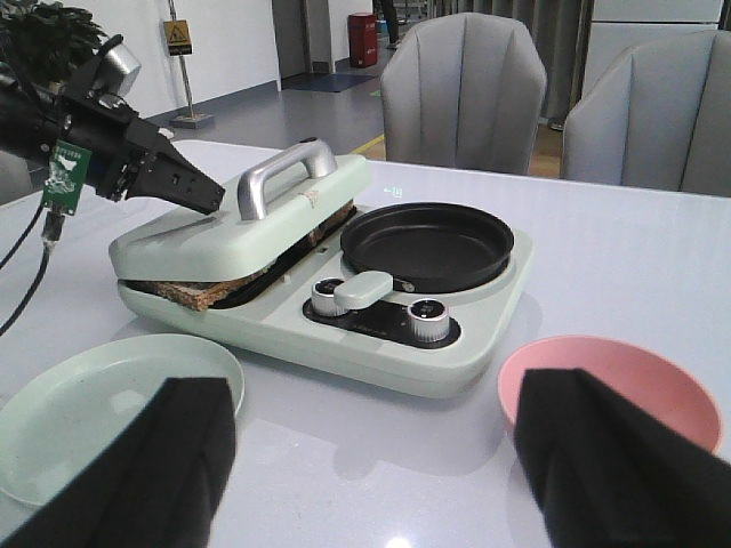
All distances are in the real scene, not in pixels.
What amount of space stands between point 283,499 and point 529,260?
30.4cm

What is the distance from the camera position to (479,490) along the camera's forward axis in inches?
14.67

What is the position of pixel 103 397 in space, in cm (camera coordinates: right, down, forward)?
(-21.1, 11.2, 46.2)

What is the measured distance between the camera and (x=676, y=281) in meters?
0.59

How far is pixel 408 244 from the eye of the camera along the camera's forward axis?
0.57 metres

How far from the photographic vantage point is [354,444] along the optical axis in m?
0.41

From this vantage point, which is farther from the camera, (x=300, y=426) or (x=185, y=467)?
(x=300, y=426)

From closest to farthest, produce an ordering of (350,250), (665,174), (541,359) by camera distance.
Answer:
(541,359)
(350,250)
(665,174)

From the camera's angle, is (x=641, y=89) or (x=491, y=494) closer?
(x=491, y=494)

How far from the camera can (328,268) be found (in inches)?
20.70

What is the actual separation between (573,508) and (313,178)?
501 millimetres

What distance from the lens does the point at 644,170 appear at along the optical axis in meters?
1.23

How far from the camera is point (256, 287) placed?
1.645 ft

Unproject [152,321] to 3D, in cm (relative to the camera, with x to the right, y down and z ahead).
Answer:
(-21.2, 6.1, 57.0)

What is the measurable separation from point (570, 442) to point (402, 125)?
5.700 ft

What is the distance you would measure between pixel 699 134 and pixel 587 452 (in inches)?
51.48

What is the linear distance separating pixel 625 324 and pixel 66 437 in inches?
19.02

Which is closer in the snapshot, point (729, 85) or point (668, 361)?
point (668, 361)

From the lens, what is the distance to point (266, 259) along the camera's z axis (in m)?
0.46

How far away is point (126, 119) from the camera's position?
419mm

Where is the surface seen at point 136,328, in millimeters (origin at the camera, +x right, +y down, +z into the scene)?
(-224, 67, 561)

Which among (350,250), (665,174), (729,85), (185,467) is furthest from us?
(665,174)

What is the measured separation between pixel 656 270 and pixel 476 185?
313 mm
